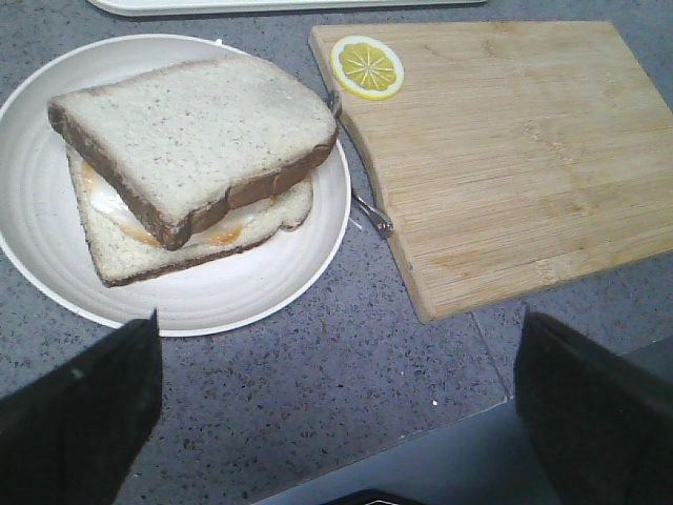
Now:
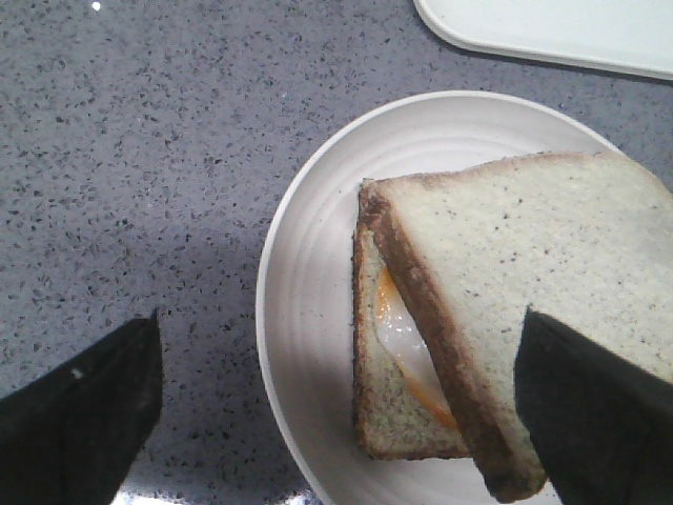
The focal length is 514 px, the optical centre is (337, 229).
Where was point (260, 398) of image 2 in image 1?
[20, 281]
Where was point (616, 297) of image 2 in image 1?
[239, 129]
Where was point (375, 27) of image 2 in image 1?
[55, 15]
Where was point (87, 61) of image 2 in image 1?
out of view
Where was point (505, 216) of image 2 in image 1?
[156, 100]
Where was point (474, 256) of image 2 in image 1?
[133, 125]
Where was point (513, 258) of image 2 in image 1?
[163, 121]
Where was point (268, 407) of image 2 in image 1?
[28, 285]
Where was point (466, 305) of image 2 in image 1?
[126, 150]
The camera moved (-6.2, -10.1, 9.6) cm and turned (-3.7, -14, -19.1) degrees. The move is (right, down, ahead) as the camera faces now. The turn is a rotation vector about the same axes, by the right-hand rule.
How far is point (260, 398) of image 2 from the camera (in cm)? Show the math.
Match in image 1: (20, 281)
Lens distortion: small
Corrected for the turn = (20, 281) rotated by (3.7, 14, 19.1) degrees = (177, 169)
Disparity in y = 169 - 398 = -229 px
Pixels from centre = 169 - 229 = -60 px
Depth = (focal length * move down - pixels from centre * move ahead) / disparity = (514 * (-10.1) - (-60) * 9.6) / (-229) = (-5191.4 - (-576)) / (-229) = -4615.4 / (-229) = 20.2 cm
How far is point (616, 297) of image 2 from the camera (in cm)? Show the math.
Match in image 1: (239, 129)
Lens distortion: small
Corrected for the turn = (239, 129) rotated by (3.7, 14, 19.1) degrees = (407, 89)
Disparity in x = 407 - 616 = -209 px
Pixels from centre = 407 - 337 = 70 px
Depth = (focal length * move right - pixels from centre * move ahead) / disparity = (514 * (-6.2) - 70 * 9.6) / (-209) = (-3186.8 - 672) / (-209) = -3858.8 / (-209) = 18.5 cm
